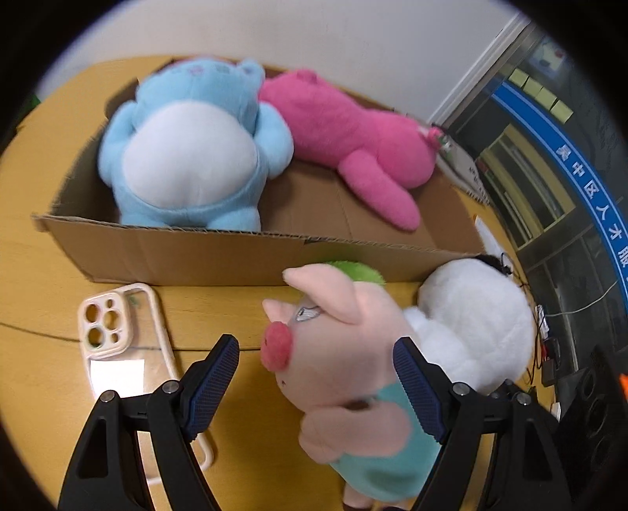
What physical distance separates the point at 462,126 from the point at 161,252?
114.4 cm

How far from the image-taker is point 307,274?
122 mm

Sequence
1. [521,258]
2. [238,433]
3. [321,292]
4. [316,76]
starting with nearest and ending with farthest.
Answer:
[321,292] → [238,433] → [316,76] → [521,258]

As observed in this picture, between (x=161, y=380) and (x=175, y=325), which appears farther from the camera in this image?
(x=175, y=325)

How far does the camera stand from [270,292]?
0.202 metres

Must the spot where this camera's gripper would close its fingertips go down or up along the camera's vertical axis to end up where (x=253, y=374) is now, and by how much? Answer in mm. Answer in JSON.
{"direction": "down", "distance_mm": 43}

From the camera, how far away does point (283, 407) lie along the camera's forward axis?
162 mm

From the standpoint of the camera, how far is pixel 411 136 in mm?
269

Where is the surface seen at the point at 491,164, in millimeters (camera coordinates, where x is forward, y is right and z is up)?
(672, 682, 409)

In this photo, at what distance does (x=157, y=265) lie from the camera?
0.445ft

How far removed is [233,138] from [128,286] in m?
0.135

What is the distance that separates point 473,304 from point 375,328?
0.106 m

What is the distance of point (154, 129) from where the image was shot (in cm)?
11.1

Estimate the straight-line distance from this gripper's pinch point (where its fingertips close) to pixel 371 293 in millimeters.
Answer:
40

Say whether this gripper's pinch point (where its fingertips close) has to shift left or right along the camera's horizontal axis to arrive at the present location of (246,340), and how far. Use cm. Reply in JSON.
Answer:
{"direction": "left", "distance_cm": 5.2}

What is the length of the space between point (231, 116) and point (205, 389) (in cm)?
17.8

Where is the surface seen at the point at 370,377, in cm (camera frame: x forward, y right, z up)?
(11.0, 2.8, -5.3)

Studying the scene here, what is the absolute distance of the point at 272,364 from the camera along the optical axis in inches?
4.82

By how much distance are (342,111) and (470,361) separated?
0.287 m

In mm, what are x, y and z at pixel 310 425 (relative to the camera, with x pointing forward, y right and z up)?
(104, -2, -78)

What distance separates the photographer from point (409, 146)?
27.4cm

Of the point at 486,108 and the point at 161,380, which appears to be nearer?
the point at 161,380

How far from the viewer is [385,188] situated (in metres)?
0.279

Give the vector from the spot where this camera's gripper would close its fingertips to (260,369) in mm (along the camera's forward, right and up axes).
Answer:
(40, -41, -40)

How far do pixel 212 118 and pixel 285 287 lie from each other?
0.150 metres

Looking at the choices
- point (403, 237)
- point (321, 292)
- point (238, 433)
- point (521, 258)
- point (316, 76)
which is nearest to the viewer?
point (321, 292)

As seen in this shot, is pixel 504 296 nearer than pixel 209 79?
No
